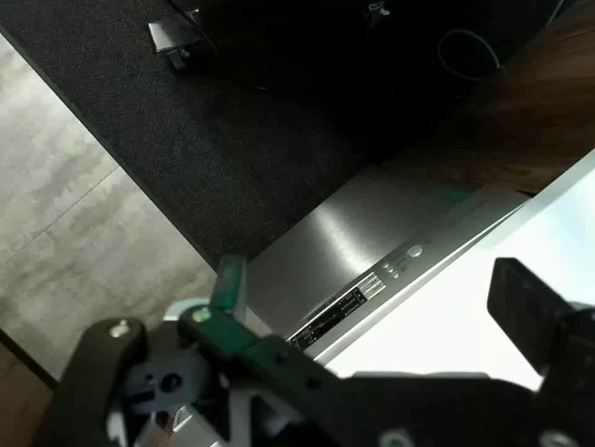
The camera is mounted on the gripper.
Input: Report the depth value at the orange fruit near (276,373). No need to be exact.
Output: I can't find the orange fruit in this picture.
Input: What's the distance from my viewpoint to the dishwasher near (315,267)? No need to be exact.
Output: Roughly 0.86 m.
Input: I need to know which is nearer the camera, the round button near (414,250) or pixel (132,298).
Output: The round button near (414,250) is in front.
